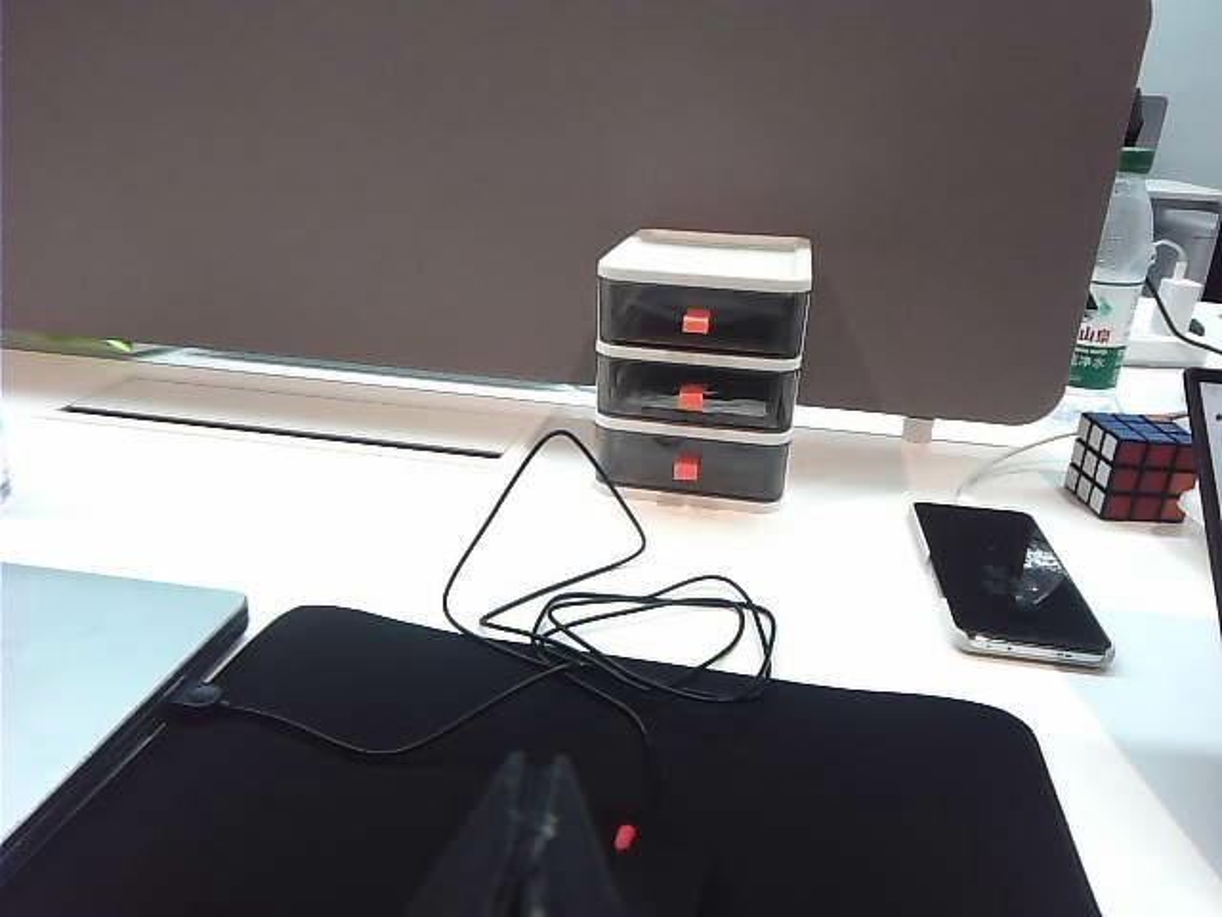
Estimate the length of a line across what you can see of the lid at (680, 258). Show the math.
True span ~ 13.1 cm
Edges: (606, 254), (810, 266)
Span in pixels = sqrt((810 - 606)**2 + (266 - 254)**2) = 204 px
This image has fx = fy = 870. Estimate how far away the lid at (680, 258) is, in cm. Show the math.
Distance from the camera = focal length * true span / span in pixels = 870 * 13.1 / 204 = 55.9 cm
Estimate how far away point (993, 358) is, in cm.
66.0
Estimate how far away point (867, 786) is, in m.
0.34
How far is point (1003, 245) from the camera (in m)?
0.63
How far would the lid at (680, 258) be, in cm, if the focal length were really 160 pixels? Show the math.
Distance from the camera = focal length * true span / span in pixels = 160 * 13.1 / 204 = 10.3 cm
